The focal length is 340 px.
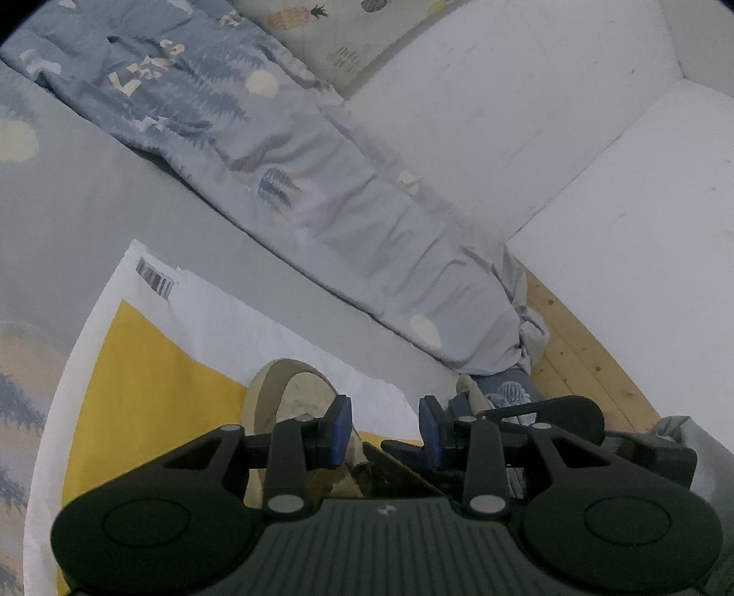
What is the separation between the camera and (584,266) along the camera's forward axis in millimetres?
1295

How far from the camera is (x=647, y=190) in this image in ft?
3.94

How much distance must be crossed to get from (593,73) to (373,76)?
1143 mm

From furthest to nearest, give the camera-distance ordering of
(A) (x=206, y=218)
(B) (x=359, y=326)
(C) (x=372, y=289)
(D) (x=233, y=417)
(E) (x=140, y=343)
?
(C) (x=372, y=289), (B) (x=359, y=326), (A) (x=206, y=218), (D) (x=233, y=417), (E) (x=140, y=343)

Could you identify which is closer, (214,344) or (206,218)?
(214,344)

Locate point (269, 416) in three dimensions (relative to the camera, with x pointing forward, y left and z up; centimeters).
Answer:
(19.5, 7.1, -5.8)

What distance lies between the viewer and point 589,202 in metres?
1.40

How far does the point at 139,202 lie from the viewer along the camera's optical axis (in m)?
0.26

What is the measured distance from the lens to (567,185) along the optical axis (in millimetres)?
1521

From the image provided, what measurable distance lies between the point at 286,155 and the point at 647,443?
69.3 cm

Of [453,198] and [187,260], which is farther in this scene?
[453,198]

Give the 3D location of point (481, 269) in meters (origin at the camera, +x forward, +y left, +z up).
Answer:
(1.081, -0.312, 0.167)

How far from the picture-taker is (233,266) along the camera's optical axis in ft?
1.14

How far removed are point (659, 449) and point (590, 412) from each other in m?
0.06

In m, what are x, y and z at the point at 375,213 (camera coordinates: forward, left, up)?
(0.772, 0.025, 0.251)

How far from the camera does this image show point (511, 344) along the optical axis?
39.48 inches

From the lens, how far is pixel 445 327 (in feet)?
2.86

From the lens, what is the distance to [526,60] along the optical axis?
1049mm

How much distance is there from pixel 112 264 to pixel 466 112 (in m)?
1.35

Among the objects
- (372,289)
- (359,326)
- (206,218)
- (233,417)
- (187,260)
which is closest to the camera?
(233,417)

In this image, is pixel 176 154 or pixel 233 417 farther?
pixel 176 154

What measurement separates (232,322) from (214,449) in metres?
0.19

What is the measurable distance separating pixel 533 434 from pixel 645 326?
1320 mm
